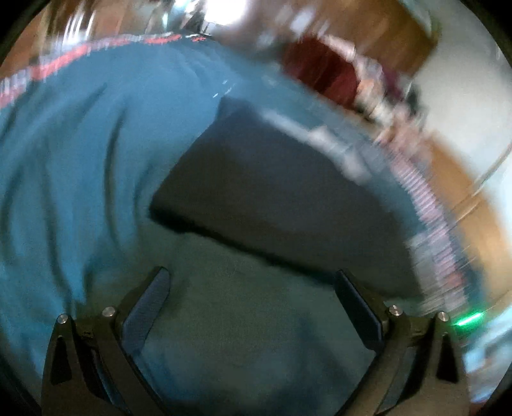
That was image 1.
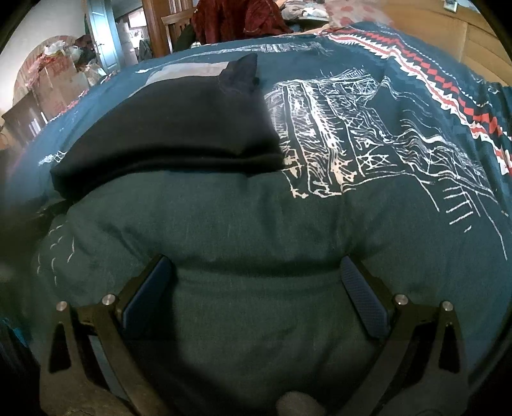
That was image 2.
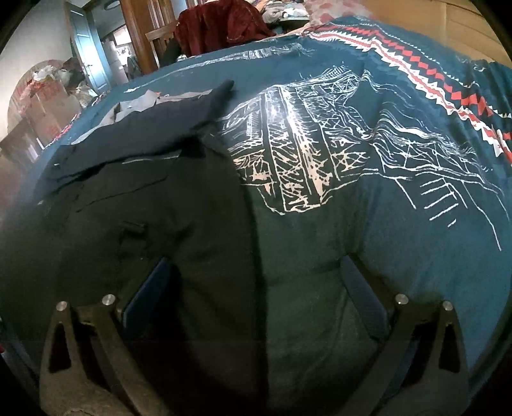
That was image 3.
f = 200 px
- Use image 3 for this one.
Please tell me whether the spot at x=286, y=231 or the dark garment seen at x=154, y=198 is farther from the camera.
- It's the dark garment seen at x=154, y=198.
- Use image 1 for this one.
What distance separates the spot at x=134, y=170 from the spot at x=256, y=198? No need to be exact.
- Looks like 12 centimetres.
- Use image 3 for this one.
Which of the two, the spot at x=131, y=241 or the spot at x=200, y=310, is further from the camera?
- The spot at x=131, y=241 lies farther out.
